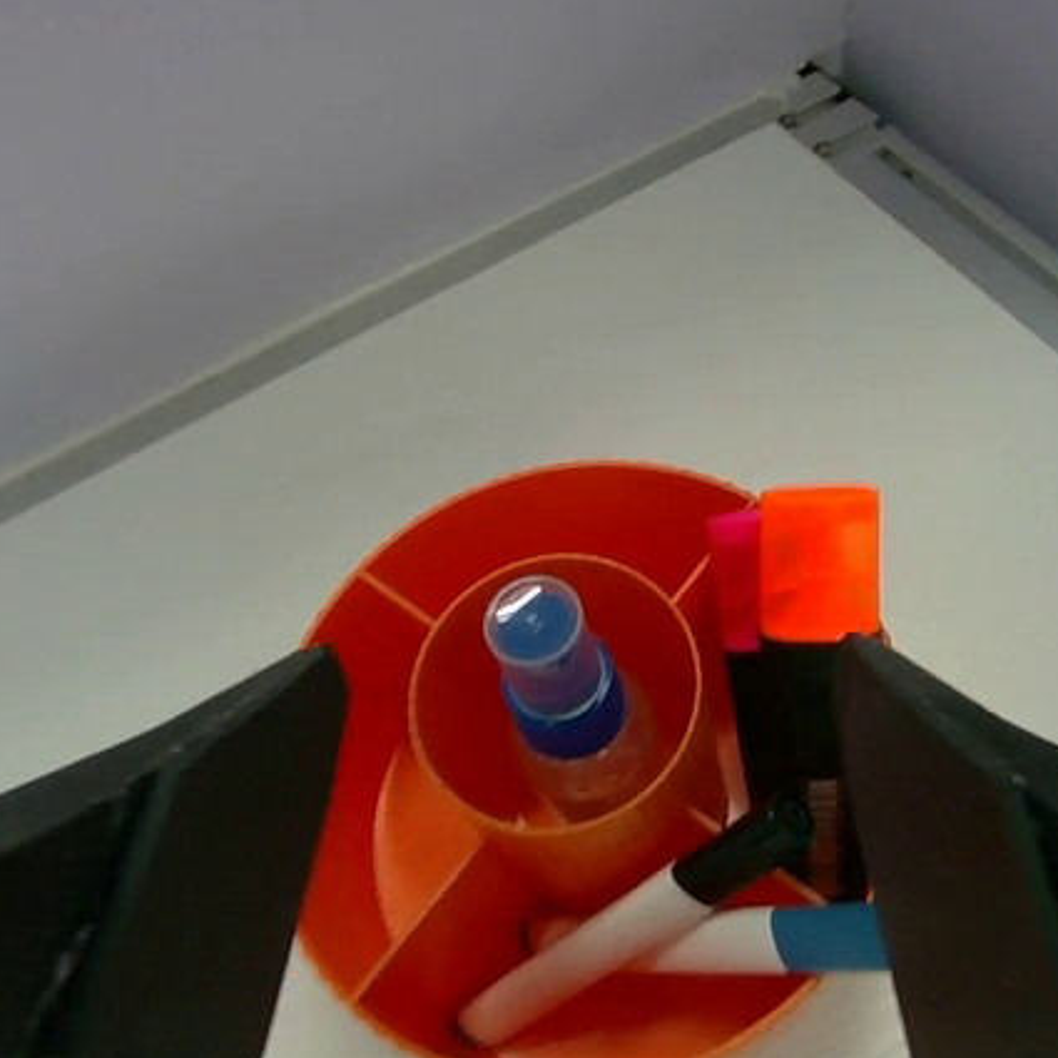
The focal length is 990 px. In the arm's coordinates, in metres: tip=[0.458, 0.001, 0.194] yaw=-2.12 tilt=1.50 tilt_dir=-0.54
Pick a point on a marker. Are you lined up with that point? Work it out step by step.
Marker: pixel (670, 904)
Spot straight below the gripper: (642, 795)
Gap right in the picture ≈ 0.002 m
Gap up in the picture ≈ -0.015 m
Picture right, in the arm's axes = (cos(yaw), sin(yaw)) = (cos(-2.12), sin(-2.12)) = (-0.522, -0.853)
Picture up, in the arm's axes = (-sin(yaw), cos(yaw)) = (0.853, -0.522)
Move = gap right × picture right + gap up × picture up = 0.002 × (-0.522, -0.853) + (-0.015) × (0.853, -0.522) = (-0.014, 0.006) m
Target = tip + move = (0.458, 0.001) + (-0.014, 0.006) = (0.444, 0.007) m
Distance to move = √((-0.014)² + 0.006²) = 0.015 m
Lined up (within 0.02 m)? 0.015 < 0.02, so yes
